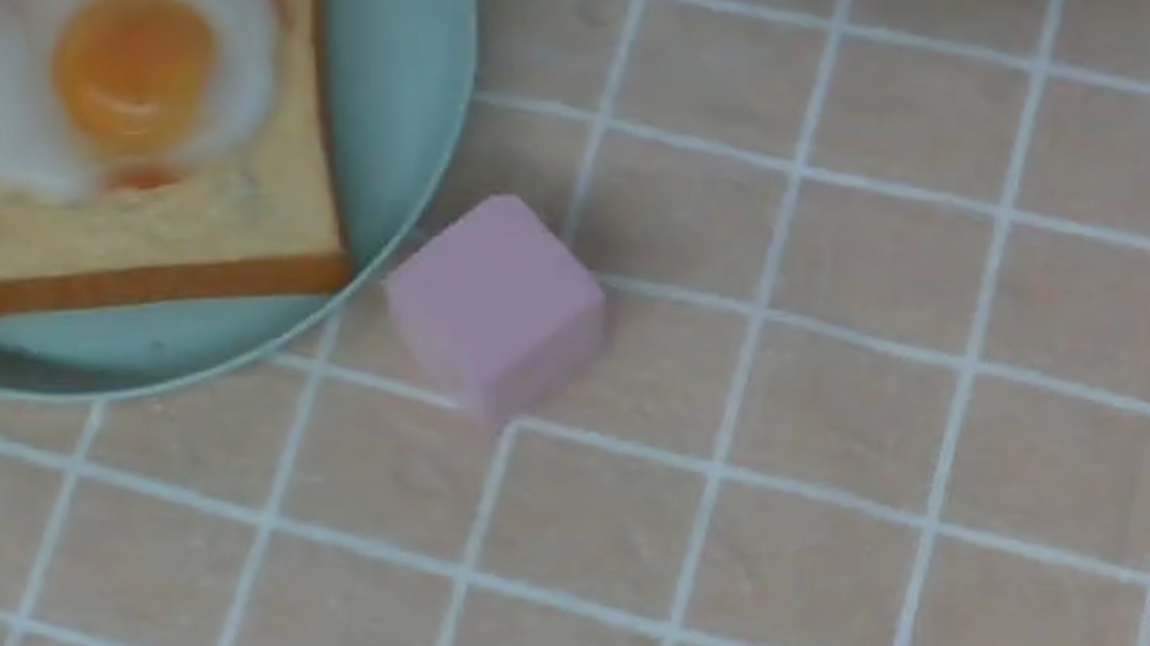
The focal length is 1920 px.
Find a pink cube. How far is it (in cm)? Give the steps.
Location: (496, 300)
Opposite edges: (438, 234), (557, 384)
Size in the image = √((557 - 438)² + (384 - 234)²) = 191 px
Real size ≈ 4.3 cm
Distance = focal length × real size / size in the image = 1920 × 4.3 / 191 = 43.2 cm
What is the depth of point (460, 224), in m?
0.43
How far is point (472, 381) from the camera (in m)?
0.42
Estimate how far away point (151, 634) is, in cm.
44.3
